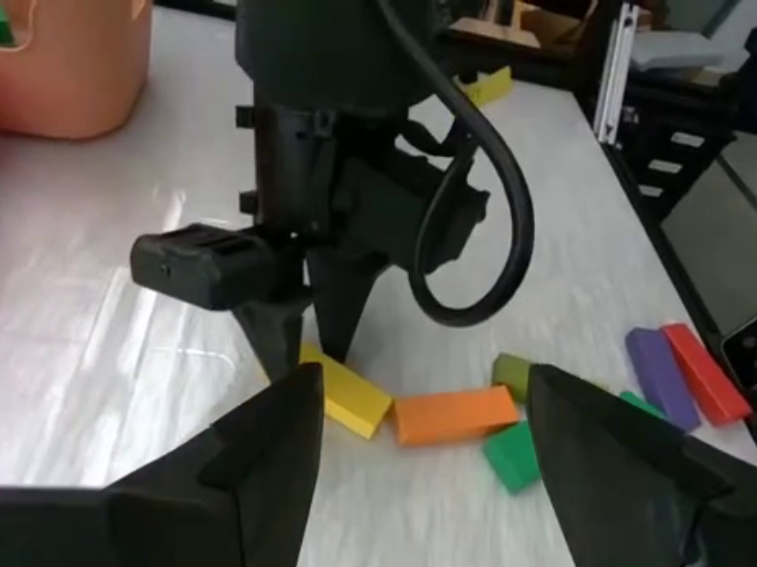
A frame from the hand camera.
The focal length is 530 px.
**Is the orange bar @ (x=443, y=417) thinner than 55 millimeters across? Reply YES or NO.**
YES

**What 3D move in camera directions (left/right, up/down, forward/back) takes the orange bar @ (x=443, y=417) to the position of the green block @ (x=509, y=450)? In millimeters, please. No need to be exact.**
36 millimeters to the right; 18 millimeters down; 4 millimeters back

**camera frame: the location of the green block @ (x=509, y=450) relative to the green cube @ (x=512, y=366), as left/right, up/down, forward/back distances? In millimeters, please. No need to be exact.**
12 millimeters to the left; 42 millimeters down; 37 millimeters back

